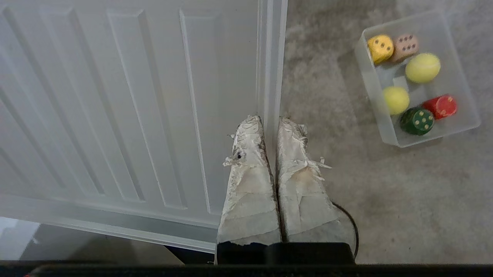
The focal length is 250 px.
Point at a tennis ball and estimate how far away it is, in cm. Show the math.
Location: (396, 95)
Edges: (392, 86), (402, 112)
Size in the image = √((402 − 392)² + (112 − 86)²) = 28 px
True size ≈ 5.9 cm
Distance = focal length × true size / size in the image = 250 × 5.9 / 28 = 52.7 cm
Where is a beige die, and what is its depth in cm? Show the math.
Location: (406, 43)
Edges: (396, 38), (407, 57)
Size in the image = √((407 − 396)² + (57 − 38)²) = 22 px
True size ≈ 4.8 cm
Distance = focal length × true size / size in the image = 250 × 4.8 / 22 = 54.5 cm
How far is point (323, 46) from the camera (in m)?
0.60
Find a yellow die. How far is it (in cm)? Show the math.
Location: (380, 44)
Edges: (377, 35), (385, 59)
Size in the image = √((385 − 377)² + (59 − 35)²) = 25 px
True size ≈ 5.6 cm
Distance = focal length × true size / size in the image = 250 × 5.6 / 25 = 56.0 cm
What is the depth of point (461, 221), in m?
0.56
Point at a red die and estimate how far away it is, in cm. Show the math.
Location: (440, 105)
Edges: (430, 110), (455, 102)
Size in the image = √((455 − 430)² + (110 − 102)²) = 26 px
True size ≈ 5.4 cm
Distance = focal length × true size / size in the image = 250 × 5.4 / 26 = 51.9 cm
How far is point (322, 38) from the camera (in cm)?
59.9
